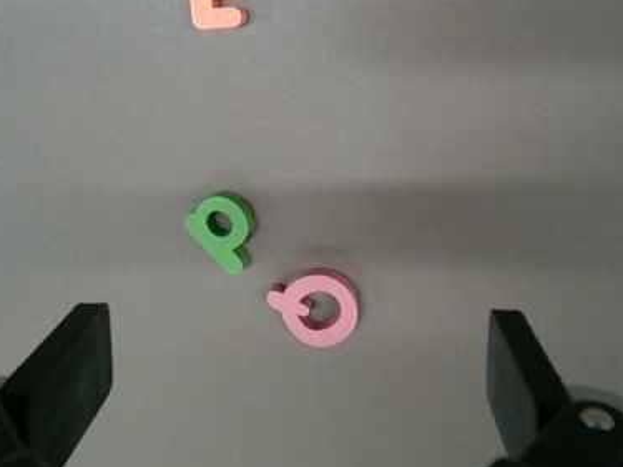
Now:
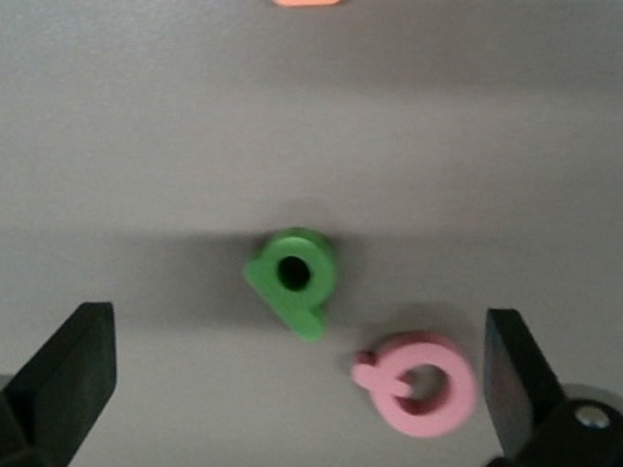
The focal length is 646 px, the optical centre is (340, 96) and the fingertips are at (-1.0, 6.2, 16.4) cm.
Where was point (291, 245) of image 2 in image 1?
[217, 202]
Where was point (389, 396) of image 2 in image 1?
[295, 316]
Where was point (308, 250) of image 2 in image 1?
[230, 206]
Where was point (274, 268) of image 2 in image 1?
[205, 220]
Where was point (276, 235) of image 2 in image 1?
[206, 195]
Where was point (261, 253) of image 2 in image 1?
[196, 209]
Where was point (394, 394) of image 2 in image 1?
[298, 314]
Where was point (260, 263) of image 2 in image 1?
[195, 216]
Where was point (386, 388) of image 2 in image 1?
[292, 309]
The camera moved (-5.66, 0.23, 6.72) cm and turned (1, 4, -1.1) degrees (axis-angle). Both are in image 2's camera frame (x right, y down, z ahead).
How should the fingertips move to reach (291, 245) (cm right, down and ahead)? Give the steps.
Match in image 1: (217, 202)
Lens distortion: small
With the camera's turn undone = (217, 202) rotated by (-1, -4, 1.1) degrees = (167, 213)
Parallax in x = 167 − 291 = -124 px
Pixels from centre = 167 − 340 = -173 px
Depth = (focal length × move right − pixels from centre × move ahead) / parallax = (646 × (-5.66) − (-173) × 6.72) / (-124) = (-3656.36 − (-1162.56)) / (-124) = -2493.8 / (-124) = 20.1 cm
Right of the camera = (x − centre x) × depth / focal length = (291 − 340) × 20.1 / 646 = -1.5 cm
Down from the camera = (y − centre y) × depth / focal length = (245 − 96) × 20.1 / 646 = 4.6 cm
From the fingertips = (right, down, depth) − fingertips = (-1.5, 4.6, 20.1) − (-1.0, 6.2, 16.4) = (-0.5, -1.6, 3.7) cm
Between the fingers? no
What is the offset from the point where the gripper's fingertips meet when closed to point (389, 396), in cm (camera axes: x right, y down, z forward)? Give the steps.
Match in image 1: (295, 316)
Lens distortion: small
With the camera's turn undone = (295, 316) rotated by (-1, -4, 1.1) degrees = (245, 329)
Parallax in x = 245 − 389 = -144 px
Pixels from centre = 245 − 340 = -95 px
Depth = (focal length × move right − pixels from centre × move ahead) / parallax = (646 × (-5.66) − (-95) × 6.72) / (-144) = (-3656.36 − (-638.4)) / (-144) = -3017.96 / (-144) = 21.0 cm
Right of the camera = (x − centre x) × depth / focal length = (389 − 340) × 21.0 / 646 = 1.6 cm
Down from the camera = (y − centre y) × depth / focal length = (396 − 96) × 21.0 / 646 = 9.8 cm
From the fingertips = (right, down, depth) − fingertips = (1.6, 9.8, 21.0) − (-1.0, 6.2, 16.4) = (2.6, 3.6, 4.6) cm
Between the fingers? no
